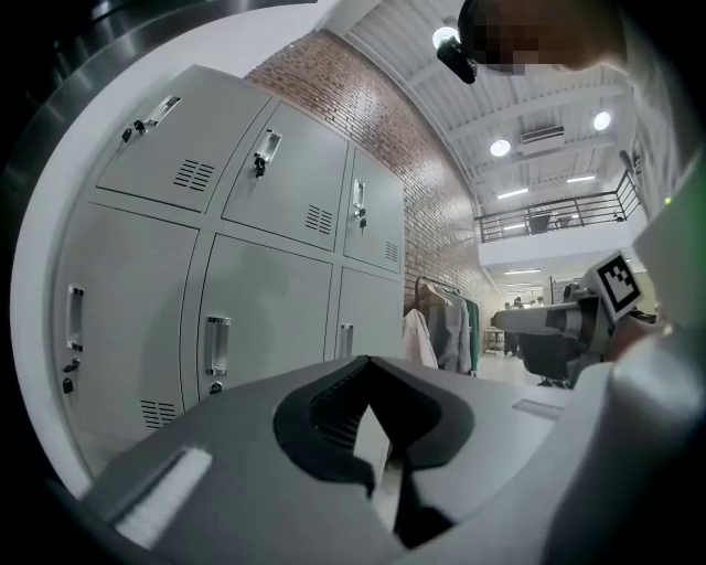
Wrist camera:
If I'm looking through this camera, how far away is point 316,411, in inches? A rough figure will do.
~2 inches
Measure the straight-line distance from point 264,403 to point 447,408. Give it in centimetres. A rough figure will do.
~7 centimetres
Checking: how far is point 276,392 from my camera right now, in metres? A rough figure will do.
~0.06 metres
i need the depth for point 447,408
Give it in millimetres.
~50 millimetres
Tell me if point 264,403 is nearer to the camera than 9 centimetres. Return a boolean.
True
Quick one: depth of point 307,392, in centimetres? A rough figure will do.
~6 centimetres
